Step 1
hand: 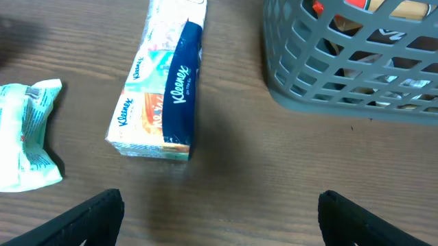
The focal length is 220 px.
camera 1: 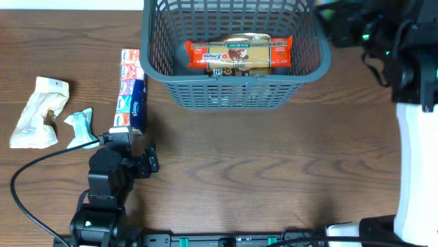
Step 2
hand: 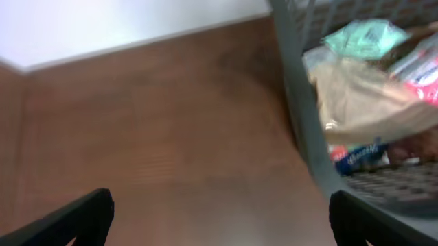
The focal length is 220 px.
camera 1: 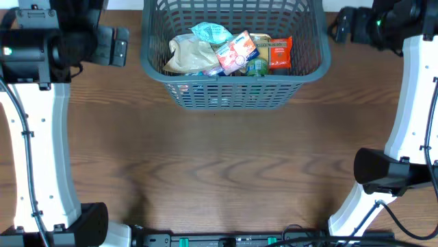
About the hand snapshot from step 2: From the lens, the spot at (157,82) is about 0.54 m away.
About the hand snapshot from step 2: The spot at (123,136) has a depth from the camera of 0.52 m.
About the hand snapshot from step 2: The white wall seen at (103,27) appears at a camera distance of 0.51 m.
